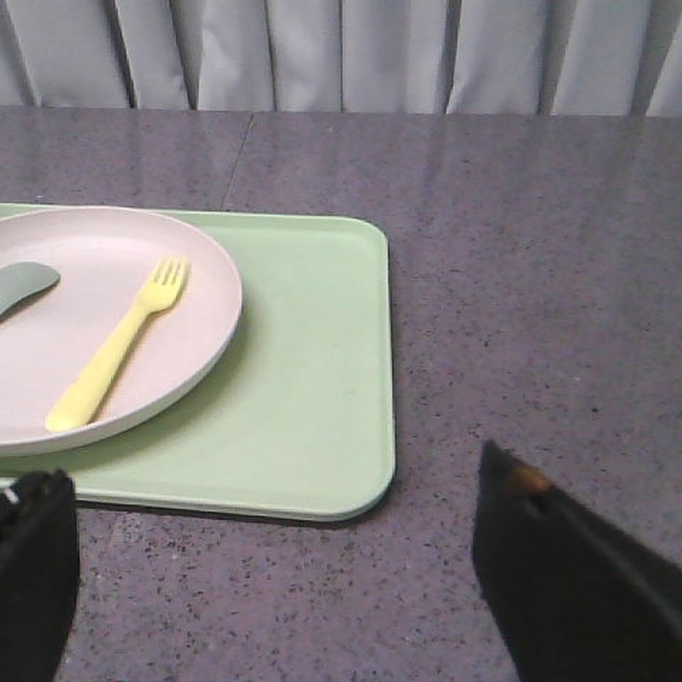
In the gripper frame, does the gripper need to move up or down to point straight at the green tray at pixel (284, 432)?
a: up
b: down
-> b
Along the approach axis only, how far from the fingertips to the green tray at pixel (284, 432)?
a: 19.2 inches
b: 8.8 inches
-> b
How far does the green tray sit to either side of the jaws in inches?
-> 0.4 inches right
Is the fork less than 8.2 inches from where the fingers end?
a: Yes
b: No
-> b
